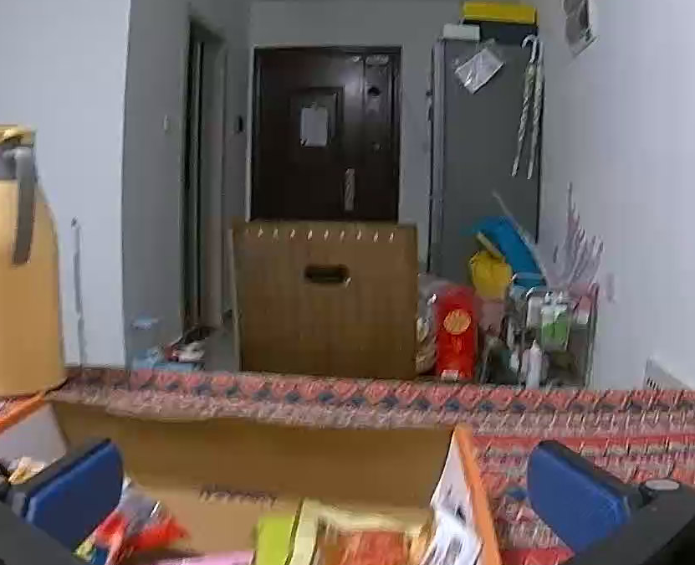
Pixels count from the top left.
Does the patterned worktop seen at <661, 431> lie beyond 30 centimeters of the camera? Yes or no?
yes
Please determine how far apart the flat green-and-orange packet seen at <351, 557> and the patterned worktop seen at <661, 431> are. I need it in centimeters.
43 centimeters
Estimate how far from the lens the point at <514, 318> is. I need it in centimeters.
222 centimeters
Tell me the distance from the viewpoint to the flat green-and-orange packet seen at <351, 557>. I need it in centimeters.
31 centimeters
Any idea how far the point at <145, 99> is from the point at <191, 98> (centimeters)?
83 centimeters
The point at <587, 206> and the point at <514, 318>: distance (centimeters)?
51 centimeters
